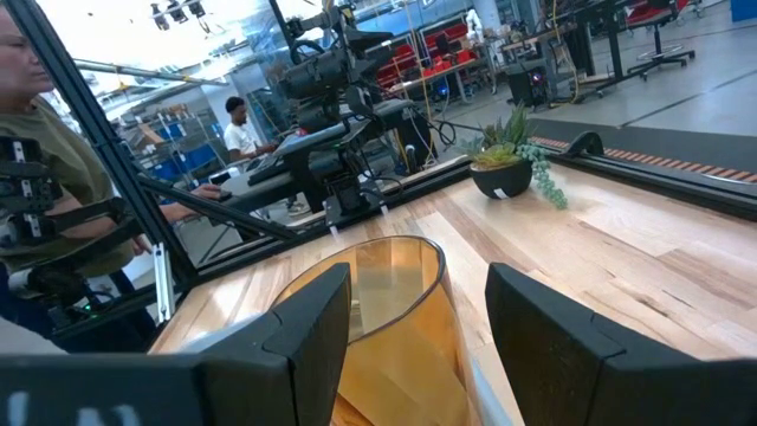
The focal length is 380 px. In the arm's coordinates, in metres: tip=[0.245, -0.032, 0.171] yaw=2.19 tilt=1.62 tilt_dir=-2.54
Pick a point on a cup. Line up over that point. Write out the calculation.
Cup: pixel (379, 302)
Spot straight below the gripper: below the image
Gap right in the image ≈ -0.030 m
Gap up in the image ≈ 0.077 m
Image right, in the arm's axes = (cos(yaw), sin(yaw)) = (cos(2.19), sin(2.19)) = (-0.580, 0.814)
Image up, in the arm's axes = (-sin(yaw), cos(yaw)) = (-0.814, -0.580)
Move = gap right · image right + gap up · image up = -0.030 · (-0.580, 0.814) + 0.077 · (-0.814, -0.580) = (-0.045, -0.069) m
Target = tip + move = (0.245, -0.032) + (-0.045, -0.069) = (0.200, -0.101) m
Length of the move = √((-0.045)² + (-0.069)²) = 0.082 m
Lined up before moving (within 0.02 m)? 0.082 ≥ 0.02, so no
